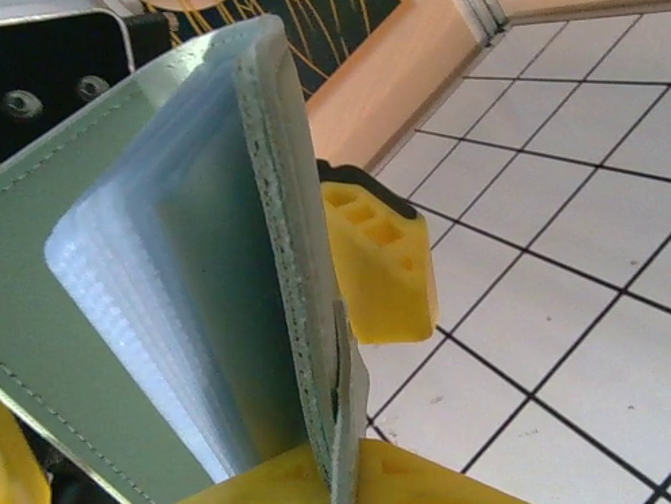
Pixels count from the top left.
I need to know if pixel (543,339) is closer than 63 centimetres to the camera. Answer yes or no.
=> yes
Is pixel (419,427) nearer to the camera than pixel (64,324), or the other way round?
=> Pretty sure it's pixel (64,324).
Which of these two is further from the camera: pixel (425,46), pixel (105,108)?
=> Pixel (425,46) is further.
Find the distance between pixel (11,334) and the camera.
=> Roughly 10.1 centimetres from the viewpoint.
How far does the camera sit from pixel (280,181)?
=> 7.0 centimetres from the camera.
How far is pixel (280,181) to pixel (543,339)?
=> Approximately 37.3 centimetres.
